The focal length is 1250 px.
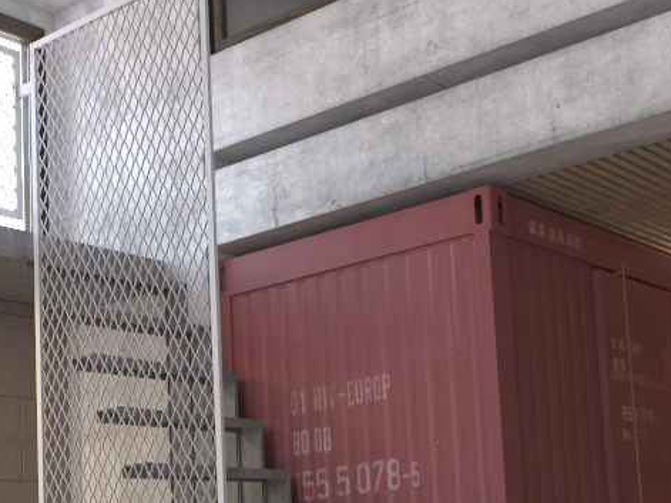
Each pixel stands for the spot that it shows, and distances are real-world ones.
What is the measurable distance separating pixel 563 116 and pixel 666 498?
254 centimetres

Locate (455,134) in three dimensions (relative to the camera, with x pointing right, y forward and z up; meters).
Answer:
(0.59, 6.28, 0.57)

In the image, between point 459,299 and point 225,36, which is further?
point 225,36

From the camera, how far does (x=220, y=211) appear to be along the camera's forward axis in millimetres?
7331

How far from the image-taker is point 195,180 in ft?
24.6

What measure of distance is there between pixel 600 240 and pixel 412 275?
126 cm

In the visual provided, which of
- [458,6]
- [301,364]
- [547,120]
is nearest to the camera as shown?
[547,120]

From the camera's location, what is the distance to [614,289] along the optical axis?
7.02 meters

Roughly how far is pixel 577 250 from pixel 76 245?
9.07 ft

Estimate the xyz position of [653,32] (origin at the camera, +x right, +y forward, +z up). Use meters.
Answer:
(1.41, 5.63, 0.96)

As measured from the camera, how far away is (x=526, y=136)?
5.99 metres

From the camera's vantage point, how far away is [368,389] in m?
6.53

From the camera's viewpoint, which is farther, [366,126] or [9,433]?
[9,433]

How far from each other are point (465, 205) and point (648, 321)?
1.68 metres

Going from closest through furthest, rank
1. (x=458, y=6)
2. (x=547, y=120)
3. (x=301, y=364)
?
(x=547, y=120)
(x=458, y=6)
(x=301, y=364)

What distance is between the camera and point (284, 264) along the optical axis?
7.05 m

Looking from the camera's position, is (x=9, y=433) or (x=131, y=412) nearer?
(x=131, y=412)

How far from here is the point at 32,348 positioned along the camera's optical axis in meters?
7.72

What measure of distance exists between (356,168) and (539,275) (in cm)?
111

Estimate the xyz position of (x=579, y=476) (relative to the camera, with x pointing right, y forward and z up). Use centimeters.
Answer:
(128, 642, -118)

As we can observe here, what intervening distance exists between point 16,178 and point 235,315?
1.39 m

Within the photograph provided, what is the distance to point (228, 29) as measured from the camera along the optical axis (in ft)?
25.2

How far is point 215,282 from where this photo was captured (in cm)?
578
